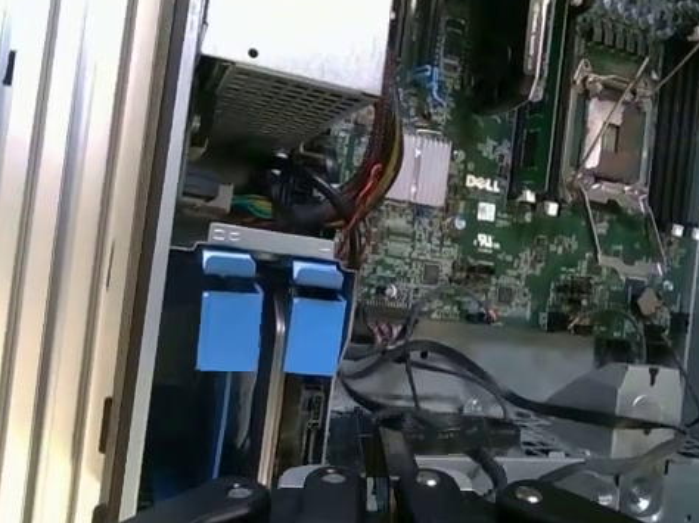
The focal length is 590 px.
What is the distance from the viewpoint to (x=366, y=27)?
0.199 m

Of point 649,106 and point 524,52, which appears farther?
point 649,106

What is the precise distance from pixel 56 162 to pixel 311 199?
0.483 feet

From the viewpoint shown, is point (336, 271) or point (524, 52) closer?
point (336, 271)

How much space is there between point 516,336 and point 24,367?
315mm

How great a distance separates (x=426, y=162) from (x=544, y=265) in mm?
119

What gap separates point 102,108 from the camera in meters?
0.325

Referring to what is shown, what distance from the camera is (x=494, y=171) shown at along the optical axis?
39.3cm

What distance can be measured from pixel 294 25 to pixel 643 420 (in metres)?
0.277

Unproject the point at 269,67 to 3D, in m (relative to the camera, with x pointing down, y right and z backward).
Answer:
(-0.062, -0.026, -0.185)

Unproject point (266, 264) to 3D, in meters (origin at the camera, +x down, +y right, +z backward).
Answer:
(0.001, -0.030, -0.206)

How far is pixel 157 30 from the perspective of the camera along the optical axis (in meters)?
0.336

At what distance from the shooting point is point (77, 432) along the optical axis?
0.319 metres

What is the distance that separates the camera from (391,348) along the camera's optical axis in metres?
0.362

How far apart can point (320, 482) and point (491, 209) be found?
30.2 centimetres

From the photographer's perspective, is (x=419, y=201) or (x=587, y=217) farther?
(x=587, y=217)

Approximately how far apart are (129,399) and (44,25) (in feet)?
0.812

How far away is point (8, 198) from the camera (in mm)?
304

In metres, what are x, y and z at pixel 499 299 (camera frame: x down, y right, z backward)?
(0.026, 0.100, -0.396)

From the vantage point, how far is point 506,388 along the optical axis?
395 mm

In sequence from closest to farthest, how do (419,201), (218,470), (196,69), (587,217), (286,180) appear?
(196,69) → (218,470) → (286,180) → (419,201) → (587,217)

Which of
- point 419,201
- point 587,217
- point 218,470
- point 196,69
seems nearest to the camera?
point 196,69

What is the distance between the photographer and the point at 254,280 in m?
0.208
